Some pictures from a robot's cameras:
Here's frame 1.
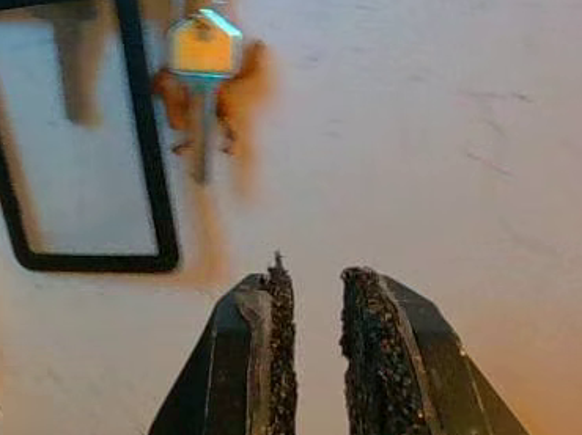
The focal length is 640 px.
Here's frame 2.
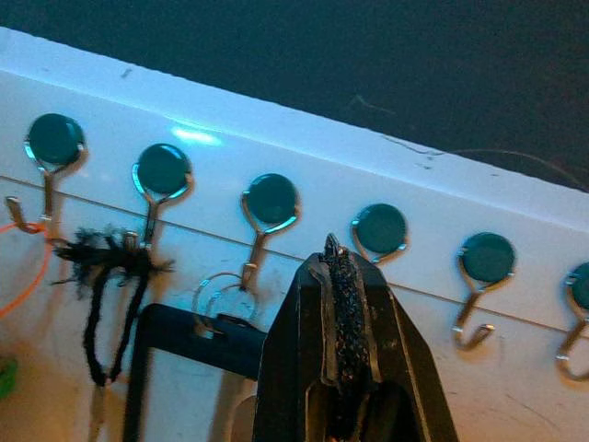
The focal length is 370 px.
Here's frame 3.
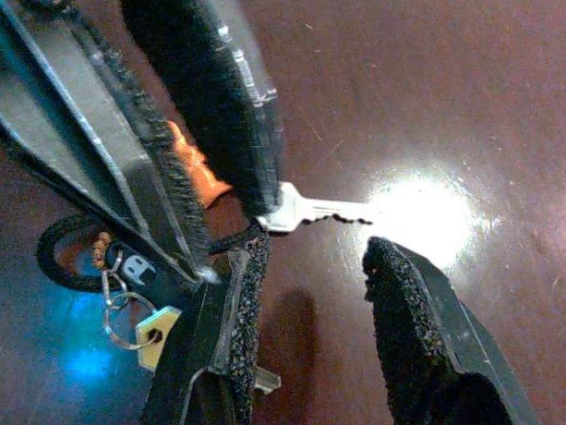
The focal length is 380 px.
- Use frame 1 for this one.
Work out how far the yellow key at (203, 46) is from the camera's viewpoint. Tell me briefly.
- Estimated at 182 mm.
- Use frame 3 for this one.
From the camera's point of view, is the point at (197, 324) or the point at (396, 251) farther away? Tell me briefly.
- It would be the point at (396, 251).
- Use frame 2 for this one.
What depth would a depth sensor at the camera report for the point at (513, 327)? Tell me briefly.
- Looks like 146 mm.
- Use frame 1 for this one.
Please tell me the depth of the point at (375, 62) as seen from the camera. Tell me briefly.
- 187 mm.
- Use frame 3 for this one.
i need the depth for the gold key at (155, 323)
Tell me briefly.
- Depth: 116 mm.
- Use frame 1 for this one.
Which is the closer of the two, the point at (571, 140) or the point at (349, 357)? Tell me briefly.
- The point at (349, 357) is closer.
